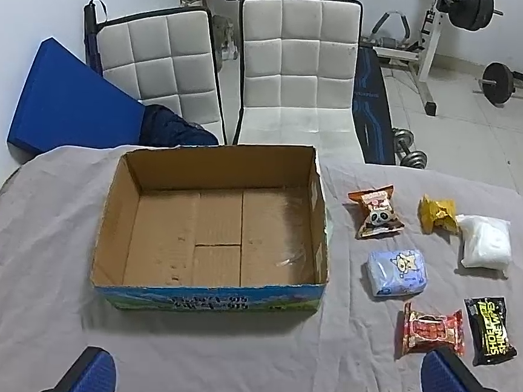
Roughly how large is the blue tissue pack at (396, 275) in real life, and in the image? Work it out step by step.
Physical size ≈ 7.4 cm
Edges: (395, 250), (398, 298)
Apparent size = sqrt((398 - 395)^2 + (298 - 250)^2) = 48 px
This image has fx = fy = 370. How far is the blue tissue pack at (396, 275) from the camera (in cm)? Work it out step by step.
Depth = focal length * physical size / apparent size = 370 * 7.4 / 48 = 57.0 cm
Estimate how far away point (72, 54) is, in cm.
75.2
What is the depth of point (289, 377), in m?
0.48
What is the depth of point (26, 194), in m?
0.62
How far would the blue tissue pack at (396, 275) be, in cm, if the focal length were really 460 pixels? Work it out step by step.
Depth = focal length * physical size / apparent size = 460 * 7.4 / 48 = 70.9 cm
